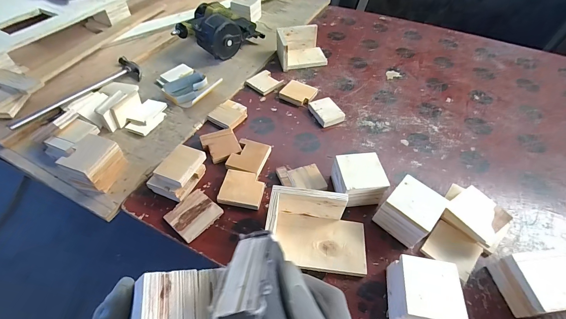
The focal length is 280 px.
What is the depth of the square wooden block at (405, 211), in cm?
55.3
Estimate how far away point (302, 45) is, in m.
0.892
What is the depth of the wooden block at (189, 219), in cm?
56.9
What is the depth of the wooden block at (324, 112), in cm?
77.7
